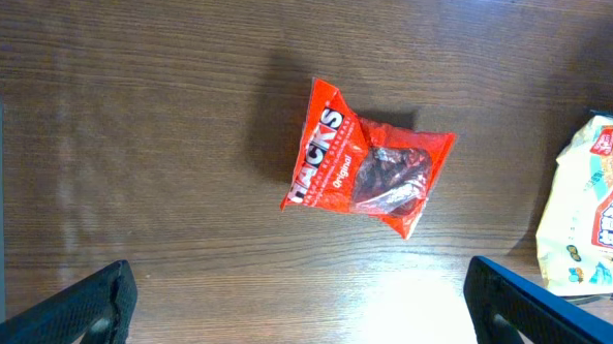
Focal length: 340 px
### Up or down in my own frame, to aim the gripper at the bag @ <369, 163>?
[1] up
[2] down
2

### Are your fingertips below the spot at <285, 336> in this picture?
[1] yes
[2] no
2

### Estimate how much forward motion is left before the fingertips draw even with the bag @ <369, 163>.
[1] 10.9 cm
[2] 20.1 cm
2

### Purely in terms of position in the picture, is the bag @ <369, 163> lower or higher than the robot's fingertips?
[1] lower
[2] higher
2

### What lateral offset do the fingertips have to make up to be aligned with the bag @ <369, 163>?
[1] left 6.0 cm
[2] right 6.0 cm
2

